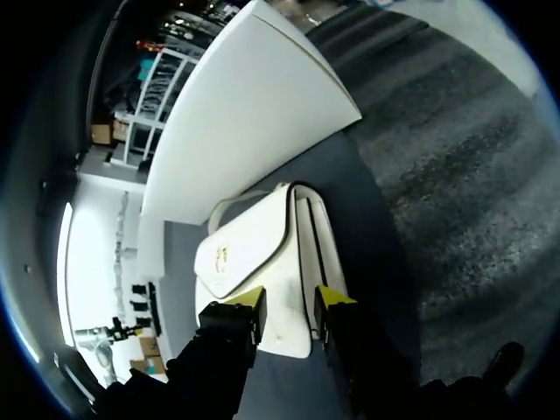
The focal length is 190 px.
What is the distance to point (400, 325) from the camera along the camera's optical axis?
0.359 ft

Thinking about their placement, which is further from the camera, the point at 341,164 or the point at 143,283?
the point at 143,283

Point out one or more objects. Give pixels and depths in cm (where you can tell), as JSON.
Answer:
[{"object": "bag", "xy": [263, 263]}, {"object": "box", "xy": [255, 115], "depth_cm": 15.5}]

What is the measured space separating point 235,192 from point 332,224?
0.182 metres

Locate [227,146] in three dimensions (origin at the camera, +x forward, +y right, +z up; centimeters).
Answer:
(19.1, -6.9, 8.0)

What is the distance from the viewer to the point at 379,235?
138mm

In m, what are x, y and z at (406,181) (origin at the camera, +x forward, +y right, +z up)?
(0.126, 0.094, 0.029)

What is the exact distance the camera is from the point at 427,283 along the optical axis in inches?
4.06

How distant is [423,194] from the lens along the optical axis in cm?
11.5

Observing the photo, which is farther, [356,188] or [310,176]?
[310,176]

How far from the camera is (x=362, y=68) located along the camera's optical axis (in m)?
0.160

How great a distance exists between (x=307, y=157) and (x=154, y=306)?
2.326 m

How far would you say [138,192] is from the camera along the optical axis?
8.669 ft

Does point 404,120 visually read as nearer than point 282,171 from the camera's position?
Yes

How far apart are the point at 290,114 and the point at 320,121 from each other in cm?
3.2

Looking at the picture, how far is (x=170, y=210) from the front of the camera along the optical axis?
304 millimetres

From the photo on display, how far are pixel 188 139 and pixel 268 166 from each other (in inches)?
4.25

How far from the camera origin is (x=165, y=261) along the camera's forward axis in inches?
27.82
